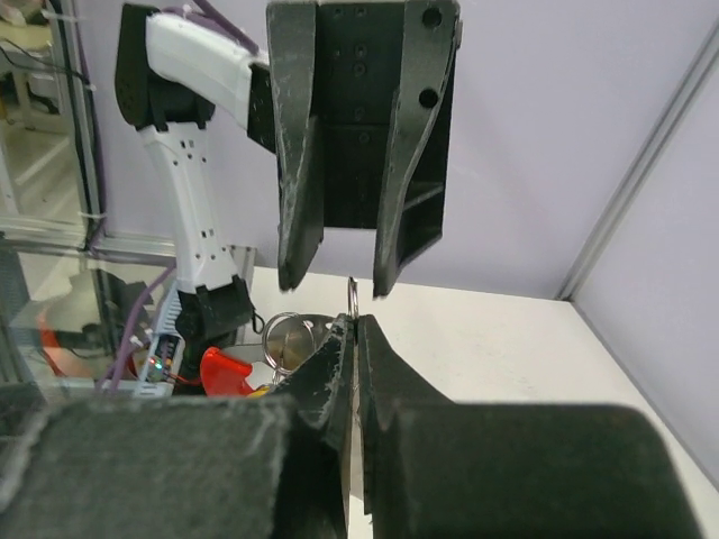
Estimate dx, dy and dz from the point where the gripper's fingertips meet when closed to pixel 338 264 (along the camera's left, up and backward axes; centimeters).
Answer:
(4.6, 3.5, -77.4)

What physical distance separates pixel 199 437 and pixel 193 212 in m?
0.514

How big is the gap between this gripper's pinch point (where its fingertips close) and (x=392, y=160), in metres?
0.061

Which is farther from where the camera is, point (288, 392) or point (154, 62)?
point (154, 62)

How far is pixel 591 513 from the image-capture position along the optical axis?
0.029m

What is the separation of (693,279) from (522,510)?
2.940ft

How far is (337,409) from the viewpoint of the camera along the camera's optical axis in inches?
2.88

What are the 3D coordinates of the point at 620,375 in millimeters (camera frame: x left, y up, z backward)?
(-485, -192, -809)

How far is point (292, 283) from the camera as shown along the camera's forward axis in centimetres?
15.6

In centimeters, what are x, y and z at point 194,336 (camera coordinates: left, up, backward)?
(20.8, -8.0, -54.5)

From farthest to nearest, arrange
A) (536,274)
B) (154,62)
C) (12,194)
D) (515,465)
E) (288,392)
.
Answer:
(12,194), (536,274), (154,62), (288,392), (515,465)

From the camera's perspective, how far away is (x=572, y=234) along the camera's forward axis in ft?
3.123

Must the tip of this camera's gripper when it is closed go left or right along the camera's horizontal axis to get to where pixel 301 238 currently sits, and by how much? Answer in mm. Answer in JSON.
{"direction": "left", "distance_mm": 20}

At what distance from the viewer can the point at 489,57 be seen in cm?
72.0

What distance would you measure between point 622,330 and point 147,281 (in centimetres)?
93.3

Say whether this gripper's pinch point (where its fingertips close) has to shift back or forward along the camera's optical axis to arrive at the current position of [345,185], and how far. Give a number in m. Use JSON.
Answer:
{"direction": "forward", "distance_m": 0.062}

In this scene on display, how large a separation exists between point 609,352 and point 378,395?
0.943 meters

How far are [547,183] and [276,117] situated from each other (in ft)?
2.679

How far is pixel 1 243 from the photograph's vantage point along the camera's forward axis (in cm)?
74.9

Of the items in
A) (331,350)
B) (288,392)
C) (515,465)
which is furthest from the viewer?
(331,350)

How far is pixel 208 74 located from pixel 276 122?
10.03 inches

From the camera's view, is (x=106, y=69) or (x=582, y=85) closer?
(x=106, y=69)

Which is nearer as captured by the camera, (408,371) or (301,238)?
(408,371)

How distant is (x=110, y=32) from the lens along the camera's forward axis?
63.2 centimetres

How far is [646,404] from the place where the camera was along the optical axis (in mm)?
758

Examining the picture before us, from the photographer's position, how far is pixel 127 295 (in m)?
0.831

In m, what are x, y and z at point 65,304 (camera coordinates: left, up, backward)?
(0.616, -0.067, -0.902)
